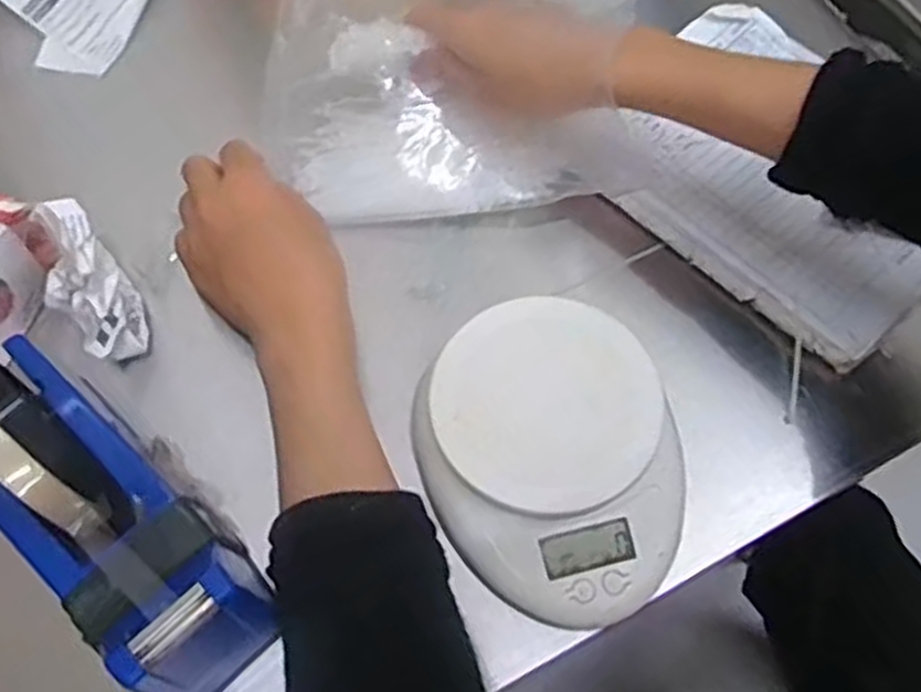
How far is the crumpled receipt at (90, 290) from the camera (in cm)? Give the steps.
Opposite edges: (35, 204), (138, 357)
Real size ≈ 9.0 cm
Size in pixels = √((138 − 35)² + (357 − 204)²) = 184 px
Focal length ≈ 860 px
Distance = focal length × real size / size in pixels = 860 × 9.0 / 184 = 42.1 cm
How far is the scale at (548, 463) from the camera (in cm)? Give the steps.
Opposite edges: (557, 297), (557, 628)
Real size ≈ 15.2 cm
Size in pixels = 628 − 297 = 331 px
Distance = focal length × real size / size in pixels = 860 × 15.2 / 331 = 39.5 cm
